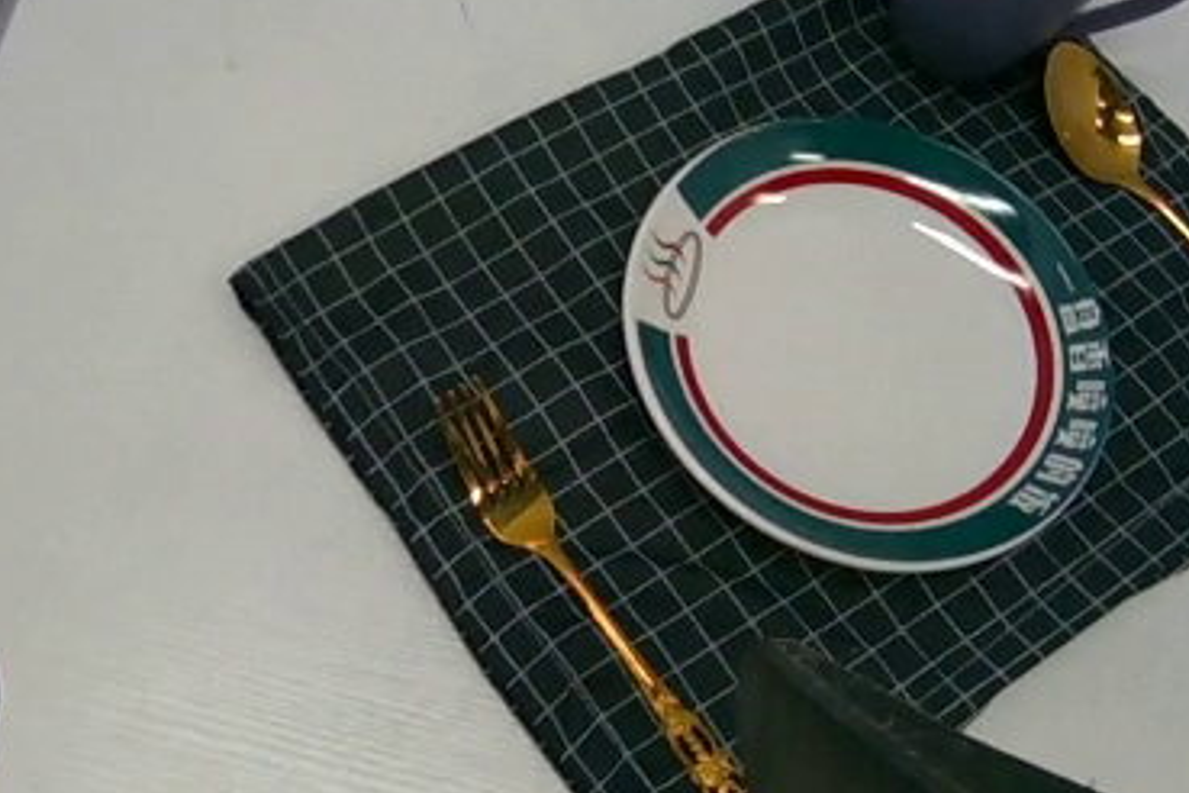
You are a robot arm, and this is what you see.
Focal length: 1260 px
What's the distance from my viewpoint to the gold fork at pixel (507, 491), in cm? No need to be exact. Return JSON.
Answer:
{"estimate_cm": 48}
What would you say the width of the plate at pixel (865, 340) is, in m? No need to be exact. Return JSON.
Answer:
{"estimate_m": 0.19}
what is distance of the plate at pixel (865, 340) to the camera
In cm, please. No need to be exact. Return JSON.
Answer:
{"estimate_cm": 51}
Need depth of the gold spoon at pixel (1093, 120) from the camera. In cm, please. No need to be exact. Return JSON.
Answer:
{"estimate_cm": 54}
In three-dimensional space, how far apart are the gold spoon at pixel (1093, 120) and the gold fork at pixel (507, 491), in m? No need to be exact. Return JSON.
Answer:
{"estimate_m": 0.31}
